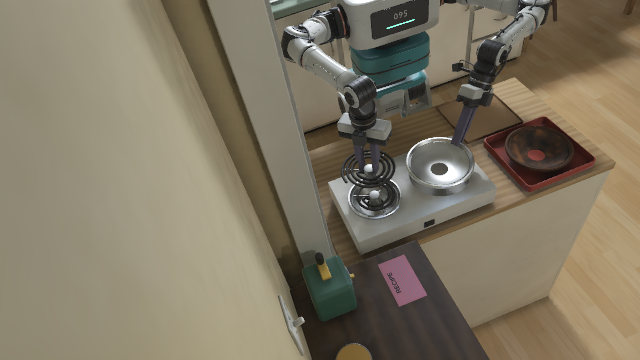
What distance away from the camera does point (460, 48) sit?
9.039 feet

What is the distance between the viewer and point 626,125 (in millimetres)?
2496

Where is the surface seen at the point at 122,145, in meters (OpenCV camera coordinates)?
(-0.091, -0.016, 0.202)

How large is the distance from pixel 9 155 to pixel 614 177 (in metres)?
2.703

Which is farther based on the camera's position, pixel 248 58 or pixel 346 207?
pixel 346 207

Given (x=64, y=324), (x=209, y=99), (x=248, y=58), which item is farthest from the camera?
(x=209, y=99)

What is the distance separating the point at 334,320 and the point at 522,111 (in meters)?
0.971

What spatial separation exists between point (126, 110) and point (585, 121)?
113.42 inches

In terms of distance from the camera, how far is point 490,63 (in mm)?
1164

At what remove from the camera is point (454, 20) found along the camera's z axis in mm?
2594

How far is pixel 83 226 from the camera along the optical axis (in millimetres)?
134

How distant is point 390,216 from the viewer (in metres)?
1.208

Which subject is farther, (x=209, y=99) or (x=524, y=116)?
(x=524, y=116)

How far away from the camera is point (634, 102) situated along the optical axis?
2.602 metres

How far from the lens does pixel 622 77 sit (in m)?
2.757

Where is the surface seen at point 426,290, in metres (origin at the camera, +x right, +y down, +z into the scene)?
(0.264, 0.274, 1.084)

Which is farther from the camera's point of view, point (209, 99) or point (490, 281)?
point (490, 281)

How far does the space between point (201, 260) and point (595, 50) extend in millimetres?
3453

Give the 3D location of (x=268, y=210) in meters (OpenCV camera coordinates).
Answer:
(-0.117, 0.069, 0.993)

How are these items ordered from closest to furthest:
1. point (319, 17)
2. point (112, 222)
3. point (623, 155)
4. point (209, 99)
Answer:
point (112, 222), point (209, 99), point (319, 17), point (623, 155)

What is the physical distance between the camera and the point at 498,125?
1463 millimetres

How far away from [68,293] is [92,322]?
0.012 metres

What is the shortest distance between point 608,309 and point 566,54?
6.137ft
